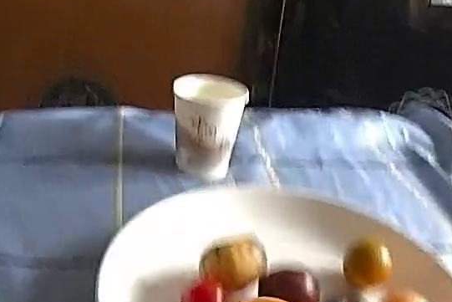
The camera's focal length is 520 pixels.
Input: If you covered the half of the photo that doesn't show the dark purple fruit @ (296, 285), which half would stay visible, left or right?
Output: Right
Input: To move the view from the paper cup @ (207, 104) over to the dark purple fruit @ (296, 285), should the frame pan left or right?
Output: Right
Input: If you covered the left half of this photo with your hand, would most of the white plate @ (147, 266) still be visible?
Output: No
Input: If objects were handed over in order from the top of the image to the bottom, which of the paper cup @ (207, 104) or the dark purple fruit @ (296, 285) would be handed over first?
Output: The paper cup
